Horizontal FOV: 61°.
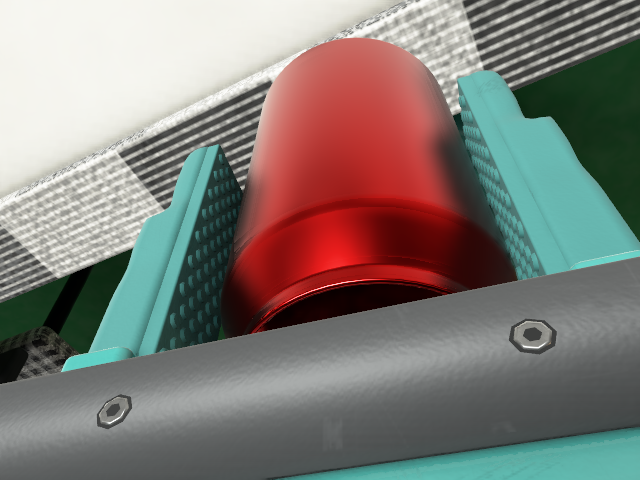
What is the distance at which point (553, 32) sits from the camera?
13.80 inches

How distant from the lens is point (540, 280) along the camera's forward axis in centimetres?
6.4

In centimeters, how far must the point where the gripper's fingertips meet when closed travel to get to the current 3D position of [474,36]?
24.7

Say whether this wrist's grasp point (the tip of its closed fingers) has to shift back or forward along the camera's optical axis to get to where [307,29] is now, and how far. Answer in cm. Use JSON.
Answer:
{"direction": "forward", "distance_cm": 22.0}

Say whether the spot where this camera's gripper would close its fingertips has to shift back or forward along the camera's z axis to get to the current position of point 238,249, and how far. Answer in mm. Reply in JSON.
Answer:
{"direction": "back", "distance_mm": 37}

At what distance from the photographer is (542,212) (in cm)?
9.0

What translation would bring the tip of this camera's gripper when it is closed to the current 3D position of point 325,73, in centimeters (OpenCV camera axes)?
(-0.5, -2.0, 0.3)

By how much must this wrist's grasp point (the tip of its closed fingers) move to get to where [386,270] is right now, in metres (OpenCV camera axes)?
(0.005, 0.032, -0.056)

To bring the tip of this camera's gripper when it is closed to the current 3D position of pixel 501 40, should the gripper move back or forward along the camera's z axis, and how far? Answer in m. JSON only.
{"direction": "forward", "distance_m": 0.204}

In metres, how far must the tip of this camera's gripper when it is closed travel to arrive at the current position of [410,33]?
0.235

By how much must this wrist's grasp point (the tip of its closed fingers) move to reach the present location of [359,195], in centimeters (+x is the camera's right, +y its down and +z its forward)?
(0.1, 1.8, -4.8)

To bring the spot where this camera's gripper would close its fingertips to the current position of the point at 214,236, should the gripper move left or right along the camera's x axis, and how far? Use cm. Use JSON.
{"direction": "left", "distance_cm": 3.2}

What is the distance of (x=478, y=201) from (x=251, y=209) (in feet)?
0.161

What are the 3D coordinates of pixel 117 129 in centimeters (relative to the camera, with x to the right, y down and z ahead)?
(-15.6, -8.5, 42.0)

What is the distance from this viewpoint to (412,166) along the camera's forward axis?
0.112m

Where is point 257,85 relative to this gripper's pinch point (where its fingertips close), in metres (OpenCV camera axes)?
(-0.049, -0.080, 0.226)

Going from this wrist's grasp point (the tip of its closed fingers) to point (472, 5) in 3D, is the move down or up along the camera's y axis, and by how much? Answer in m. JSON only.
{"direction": "up", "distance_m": 0.120}

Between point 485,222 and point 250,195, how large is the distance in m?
0.053

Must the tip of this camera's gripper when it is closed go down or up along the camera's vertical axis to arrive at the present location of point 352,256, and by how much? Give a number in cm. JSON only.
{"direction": "down", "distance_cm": 3.0}

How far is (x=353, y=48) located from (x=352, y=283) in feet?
0.320
